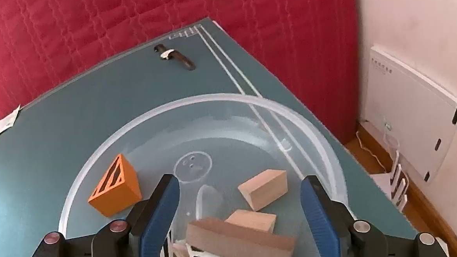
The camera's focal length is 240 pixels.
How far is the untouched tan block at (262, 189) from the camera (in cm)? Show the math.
Actual size ≈ 3.3 cm
Edges: (246, 199), (286, 176)
Apparent size = sqrt((286 - 246)^2 + (199 - 176)^2) = 46 px
Distance from the camera = focal length * actual size / apparent size = 240 * 3.3 / 46 = 17.2 cm
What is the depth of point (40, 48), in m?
0.483
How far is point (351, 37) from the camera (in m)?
0.739
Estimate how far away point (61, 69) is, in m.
0.533
